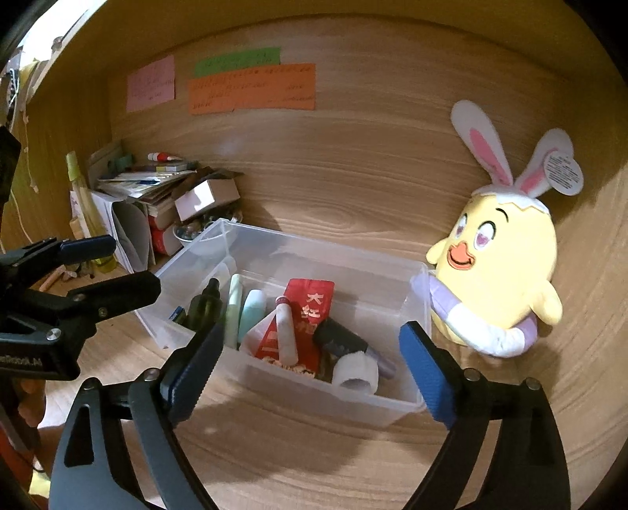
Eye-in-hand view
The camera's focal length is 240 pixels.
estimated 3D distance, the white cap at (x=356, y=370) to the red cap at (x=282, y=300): 10.5 centimetres
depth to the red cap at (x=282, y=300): 24.3 centimetres
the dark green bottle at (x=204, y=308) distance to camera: 22.3 centimetres
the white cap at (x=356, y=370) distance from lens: 17.5 centimetres
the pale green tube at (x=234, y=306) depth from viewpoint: 25.9 centimetres
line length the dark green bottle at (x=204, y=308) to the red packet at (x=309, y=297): 10.9 centimetres
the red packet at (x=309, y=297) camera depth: 25.2 centimetres
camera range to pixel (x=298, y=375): 14.5 centimetres
